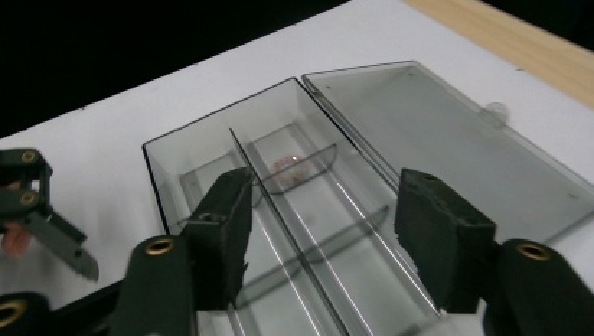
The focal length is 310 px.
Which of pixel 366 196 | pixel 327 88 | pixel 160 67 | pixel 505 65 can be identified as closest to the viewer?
pixel 366 196

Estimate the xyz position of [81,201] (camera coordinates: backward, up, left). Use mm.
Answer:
(-254, -27, 177)

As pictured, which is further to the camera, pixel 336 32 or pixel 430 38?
pixel 336 32

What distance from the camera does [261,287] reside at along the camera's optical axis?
0.184 metres

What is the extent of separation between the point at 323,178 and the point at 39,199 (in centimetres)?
16.7

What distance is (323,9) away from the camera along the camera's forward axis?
1.348ft

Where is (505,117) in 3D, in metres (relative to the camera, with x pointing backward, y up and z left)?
(-0.240, 0.039, -0.159)

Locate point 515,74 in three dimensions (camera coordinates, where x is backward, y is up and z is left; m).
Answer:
(-0.276, 0.083, -0.192)

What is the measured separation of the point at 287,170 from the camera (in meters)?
0.216

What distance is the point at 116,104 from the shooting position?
32.4 cm

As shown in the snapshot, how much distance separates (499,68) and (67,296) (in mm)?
387

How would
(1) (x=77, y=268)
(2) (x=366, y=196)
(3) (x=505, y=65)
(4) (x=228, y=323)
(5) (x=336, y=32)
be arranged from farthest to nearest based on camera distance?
(5) (x=336, y=32) > (3) (x=505, y=65) > (2) (x=366, y=196) > (4) (x=228, y=323) > (1) (x=77, y=268)

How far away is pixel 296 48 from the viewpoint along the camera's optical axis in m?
0.344

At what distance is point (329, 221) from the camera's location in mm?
213

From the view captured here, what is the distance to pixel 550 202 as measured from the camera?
0.202m

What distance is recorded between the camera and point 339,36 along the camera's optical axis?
34.7cm

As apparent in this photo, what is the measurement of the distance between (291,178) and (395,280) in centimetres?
9.4

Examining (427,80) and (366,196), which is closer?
(366,196)

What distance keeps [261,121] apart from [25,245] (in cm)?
16.8

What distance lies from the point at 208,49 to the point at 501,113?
323mm

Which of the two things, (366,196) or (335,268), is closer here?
(335,268)

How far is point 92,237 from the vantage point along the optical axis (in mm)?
233

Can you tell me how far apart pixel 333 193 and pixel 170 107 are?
0.191m
